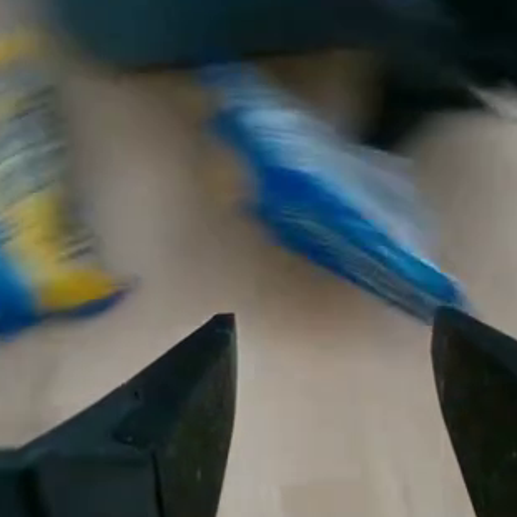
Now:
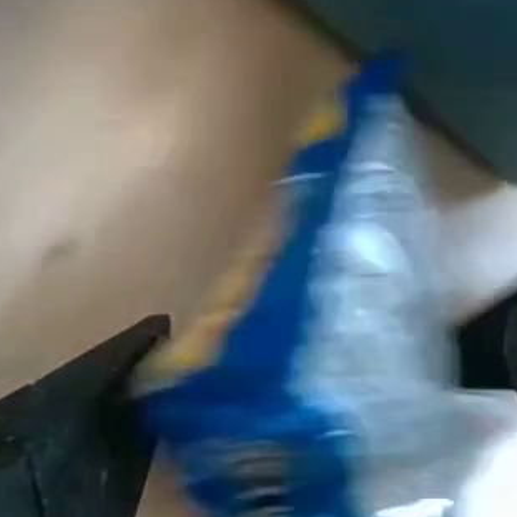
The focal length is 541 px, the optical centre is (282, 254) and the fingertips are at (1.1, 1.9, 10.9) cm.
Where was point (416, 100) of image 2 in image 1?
[243, 55]
